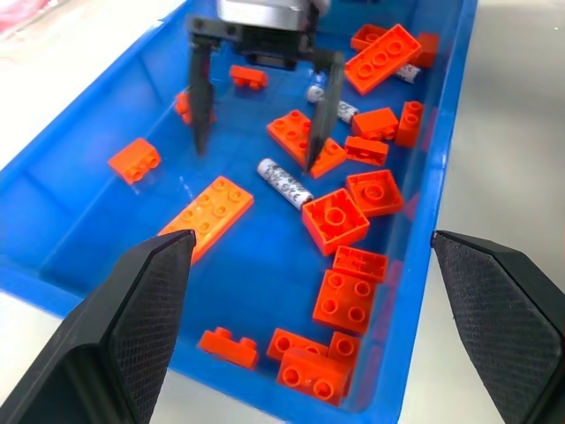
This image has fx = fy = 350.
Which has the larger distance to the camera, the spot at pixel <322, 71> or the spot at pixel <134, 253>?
the spot at pixel <322, 71>
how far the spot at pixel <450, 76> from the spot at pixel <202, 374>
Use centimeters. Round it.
21 cm
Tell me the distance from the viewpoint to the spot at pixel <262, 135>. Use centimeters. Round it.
27 cm
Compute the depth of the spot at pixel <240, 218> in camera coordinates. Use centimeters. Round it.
23 cm
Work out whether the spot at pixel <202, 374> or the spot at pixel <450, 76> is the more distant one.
the spot at pixel <450, 76>
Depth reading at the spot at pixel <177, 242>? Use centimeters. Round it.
9 cm
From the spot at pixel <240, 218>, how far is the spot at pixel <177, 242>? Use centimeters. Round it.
14 cm
